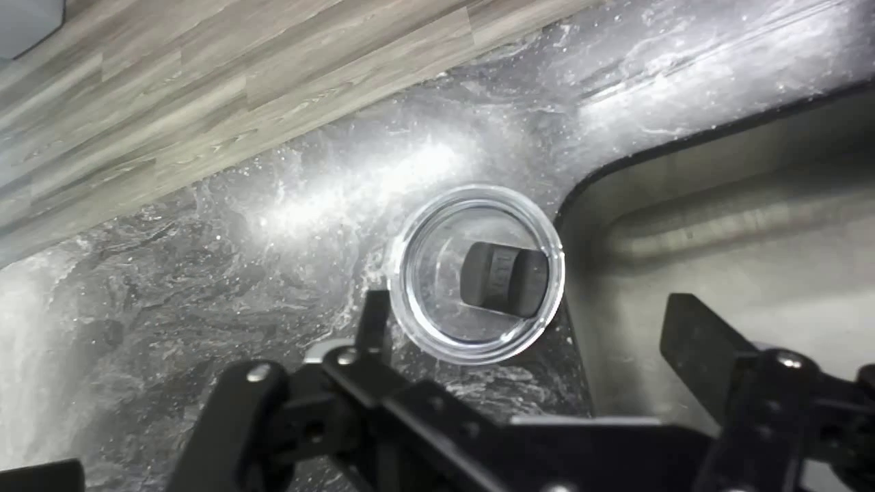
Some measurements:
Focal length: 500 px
the lid width:
9.2 centimetres
